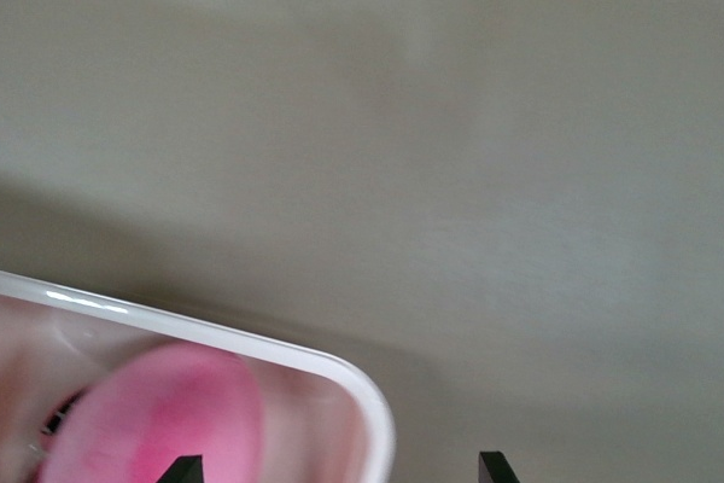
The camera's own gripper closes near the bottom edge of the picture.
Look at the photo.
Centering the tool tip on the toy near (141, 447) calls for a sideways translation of fourteen centimetres left.
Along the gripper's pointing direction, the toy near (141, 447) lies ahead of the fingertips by fourteen centimetres.
